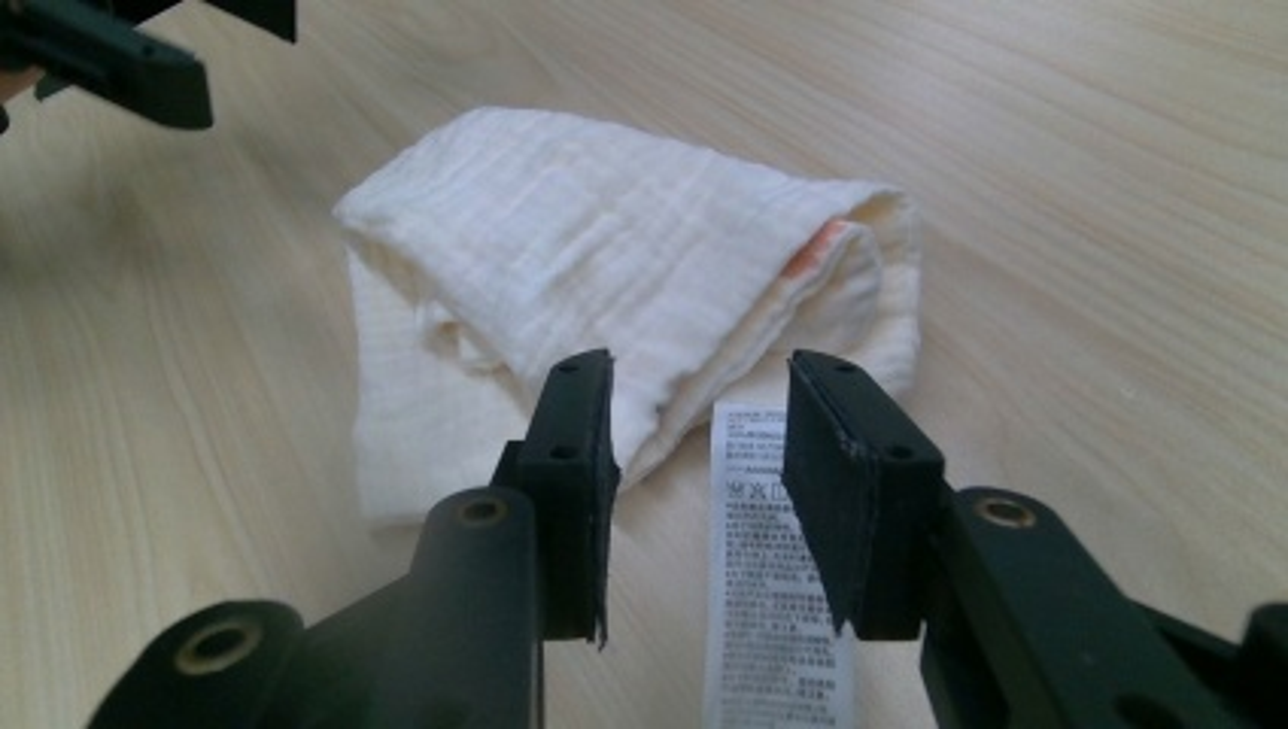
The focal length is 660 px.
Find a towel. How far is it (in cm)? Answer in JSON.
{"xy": [560, 235], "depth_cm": 16.9}
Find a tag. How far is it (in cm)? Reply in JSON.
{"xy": [779, 660], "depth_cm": 13.6}
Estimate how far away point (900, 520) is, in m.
0.073
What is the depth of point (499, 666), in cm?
5.0
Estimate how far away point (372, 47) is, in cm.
31.9
